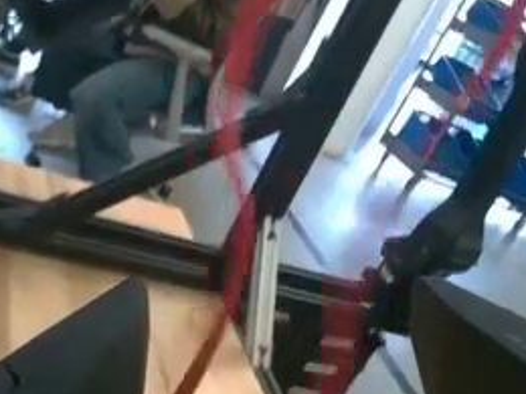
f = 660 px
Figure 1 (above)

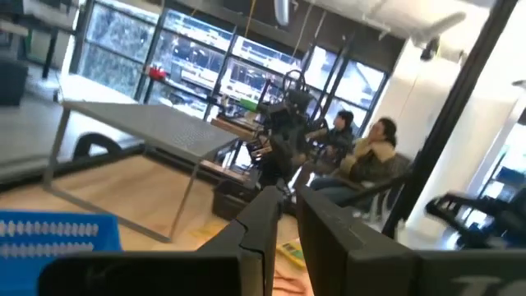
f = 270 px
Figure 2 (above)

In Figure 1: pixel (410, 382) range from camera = 2.5 m
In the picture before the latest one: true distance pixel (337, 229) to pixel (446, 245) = 2.8 m
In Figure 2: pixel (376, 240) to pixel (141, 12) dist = 4.9 m
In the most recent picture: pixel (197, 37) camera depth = 4.1 m
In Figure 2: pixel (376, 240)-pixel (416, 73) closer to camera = pixel (376, 240)
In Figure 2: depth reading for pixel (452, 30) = 3.3 m
